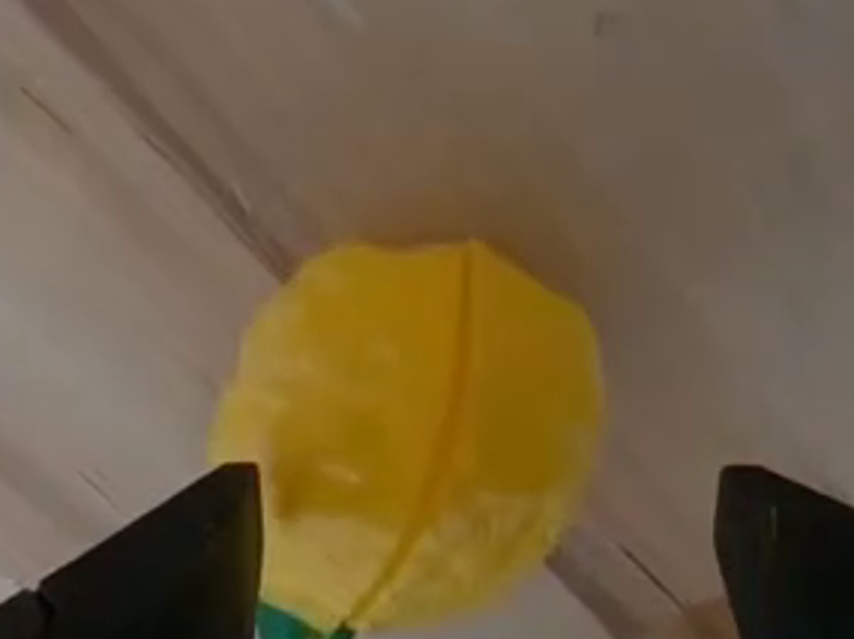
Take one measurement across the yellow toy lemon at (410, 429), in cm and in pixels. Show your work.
Actual size ≈ 4.8 cm
Endpoints: (356, 243), (465, 614)
Size in the image = √((465 - 356)² + (614 - 243)²) = 387 px
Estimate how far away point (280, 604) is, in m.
0.12
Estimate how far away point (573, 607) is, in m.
0.17
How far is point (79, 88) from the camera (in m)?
0.14
